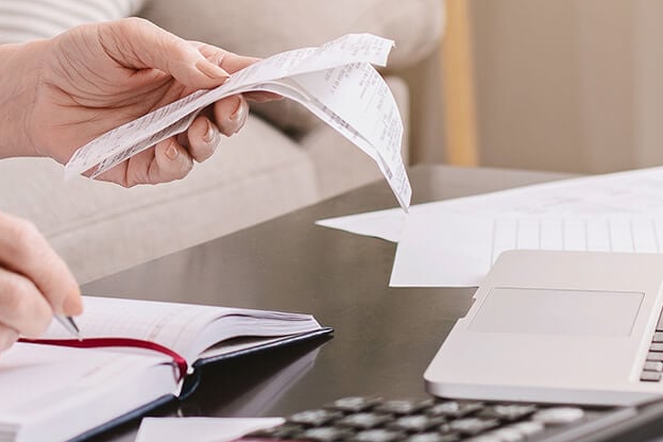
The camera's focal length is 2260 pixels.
Let me check the distance from the crumpled receipt at pixel column 294, row 80 to the beige couch cushion at pixel column 154, row 209. Report lengths in metres.
0.596 metres
What's the range from the camera to the crumpled receipt at pixel column 294, row 80? Report lengths in metres.
1.044 metres
I need the actual distance from the calculator at pixel column 460, row 440 to the surface at column 4, row 250, not the on-screen one. Report lengths in metres.
0.206 metres
